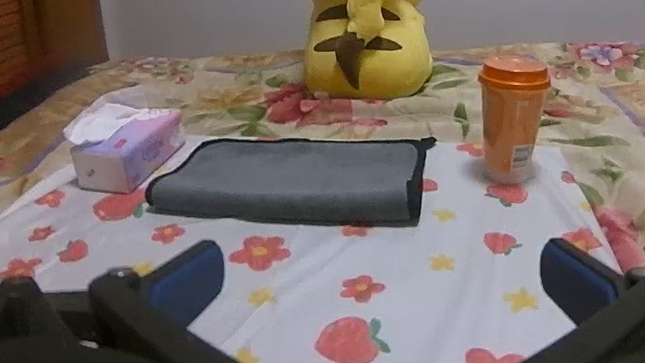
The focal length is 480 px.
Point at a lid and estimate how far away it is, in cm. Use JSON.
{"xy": [503, 72], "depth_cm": 50.5}
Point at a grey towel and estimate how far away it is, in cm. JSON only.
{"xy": [293, 180], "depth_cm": 53.2}
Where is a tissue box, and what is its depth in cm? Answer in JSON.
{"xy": [117, 163], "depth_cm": 51.3}
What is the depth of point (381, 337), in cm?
33.2
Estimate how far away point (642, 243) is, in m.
0.45
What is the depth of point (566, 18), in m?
1.80
